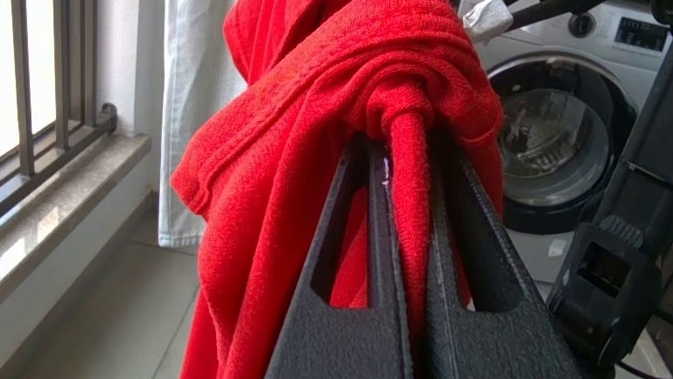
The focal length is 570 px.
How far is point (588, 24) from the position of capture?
4.398 feet

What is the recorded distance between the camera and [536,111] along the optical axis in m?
1.57

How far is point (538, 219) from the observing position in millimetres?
1574

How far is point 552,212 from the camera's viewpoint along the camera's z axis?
1.56 meters

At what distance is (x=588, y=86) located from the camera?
1.40 m

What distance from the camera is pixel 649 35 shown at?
1338mm

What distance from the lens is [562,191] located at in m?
1.57

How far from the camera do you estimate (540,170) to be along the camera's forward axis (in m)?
1.66
